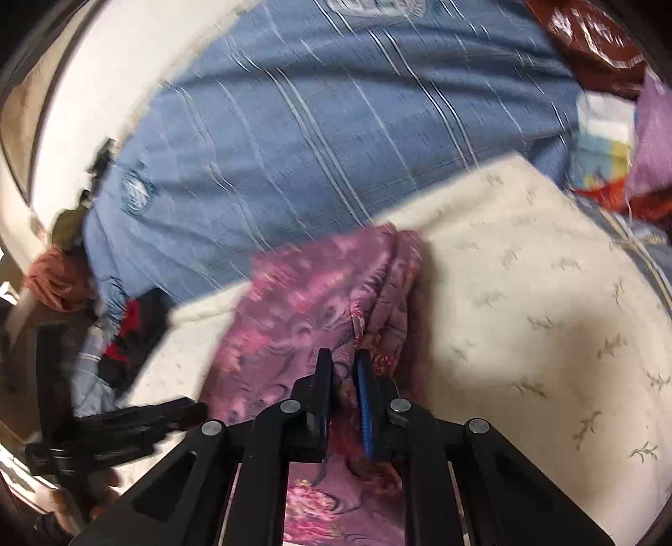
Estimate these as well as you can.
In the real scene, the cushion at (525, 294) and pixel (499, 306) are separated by two centimetres, point to point.
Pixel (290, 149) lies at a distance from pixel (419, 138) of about fifteen centimetres.
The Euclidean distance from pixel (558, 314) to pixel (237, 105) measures forty-one centimetres.
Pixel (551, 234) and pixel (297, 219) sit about twenty-nine centimetres from each other.
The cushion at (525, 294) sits fifteen centimetres from the camera.
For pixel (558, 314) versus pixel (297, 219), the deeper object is pixel (297, 219).
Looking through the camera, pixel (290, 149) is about twenty-eight centimetres away.
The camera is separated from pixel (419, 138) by twenty-four centimetres.
